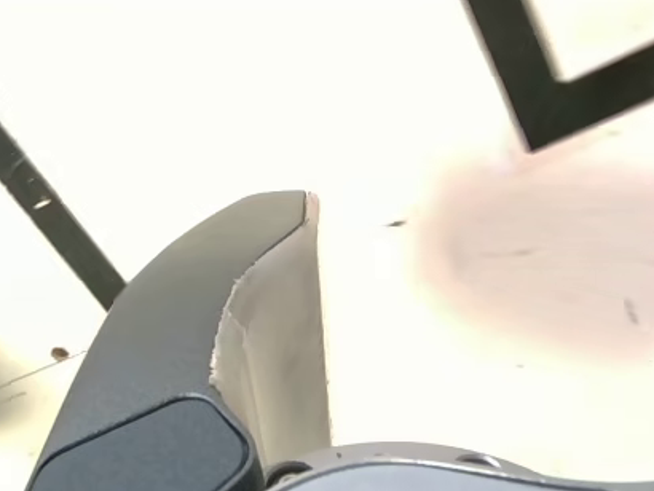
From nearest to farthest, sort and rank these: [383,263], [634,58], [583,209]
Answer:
[634,58], [583,209], [383,263]

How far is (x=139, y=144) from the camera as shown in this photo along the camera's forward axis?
0.769ft

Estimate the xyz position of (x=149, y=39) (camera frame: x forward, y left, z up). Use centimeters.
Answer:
(21.5, 6.2, 7.2)

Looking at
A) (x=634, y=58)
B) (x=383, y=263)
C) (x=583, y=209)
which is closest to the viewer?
(x=634, y=58)

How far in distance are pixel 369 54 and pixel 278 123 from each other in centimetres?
4.0

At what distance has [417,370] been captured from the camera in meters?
0.268

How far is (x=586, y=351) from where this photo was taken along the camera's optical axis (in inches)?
9.88

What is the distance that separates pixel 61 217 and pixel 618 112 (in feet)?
0.702

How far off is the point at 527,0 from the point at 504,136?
0.143 ft

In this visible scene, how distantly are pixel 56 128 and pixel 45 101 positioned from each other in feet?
0.035

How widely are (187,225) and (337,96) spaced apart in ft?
0.266

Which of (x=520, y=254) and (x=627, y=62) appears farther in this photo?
(x=520, y=254)

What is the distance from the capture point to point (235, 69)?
0.216 m

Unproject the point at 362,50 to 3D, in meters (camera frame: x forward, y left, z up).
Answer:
(0.207, -0.012, 0.065)

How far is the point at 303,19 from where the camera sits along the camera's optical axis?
0.672 ft

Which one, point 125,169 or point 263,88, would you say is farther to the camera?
point 125,169

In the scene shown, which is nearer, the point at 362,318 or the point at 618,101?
the point at 618,101

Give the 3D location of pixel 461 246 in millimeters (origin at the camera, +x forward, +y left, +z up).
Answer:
(236, -51, 0)

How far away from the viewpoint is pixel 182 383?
0.074 metres

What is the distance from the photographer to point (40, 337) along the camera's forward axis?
29.1cm

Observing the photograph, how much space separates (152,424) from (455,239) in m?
0.181

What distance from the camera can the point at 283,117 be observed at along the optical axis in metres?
0.222

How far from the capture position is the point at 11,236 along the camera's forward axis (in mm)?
264
